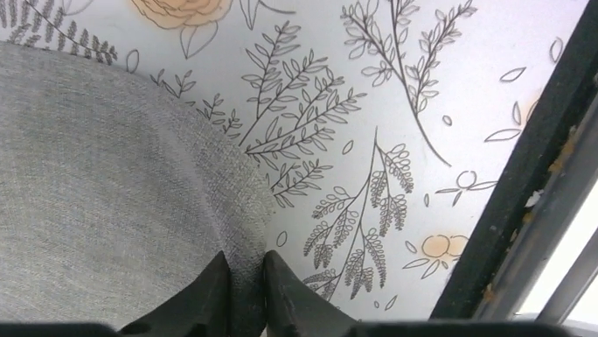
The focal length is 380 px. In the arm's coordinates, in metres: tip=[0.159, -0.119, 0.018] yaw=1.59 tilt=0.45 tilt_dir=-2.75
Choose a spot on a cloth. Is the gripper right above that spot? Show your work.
Cloth: pixel (67, 193)
Spot straight below the gripper: (248, 259)
Gap right in the picture ≈ -0.084 m
Gap up in the picture ≈ 0.018 m
Picture right, in the arm's axes = (cos(yaw), sin(yaw)) = (cos(1.59), sin(1.59)) = (-0.019, 1.000)
Picture up, in the arm's axes = (-sin(yaw), cos(yaw)) = (-1.000, -0.019)
Move = gap right × picture right + gap up × picture up = -0.084 × (-0.019, 1.000) + 0.018 × (-1.000, -0.019) = (-0.016, -0.084) m
New position = tip + move = (0.159, -0.119) + (-0.016, -0.084) = (0.143, -0.203) m
Distance to move = √((-0.016)² + (-0.084)²) = 0.086 m
Lined up (within 0.02 m)? 0.086 ≥ 0.02, so no
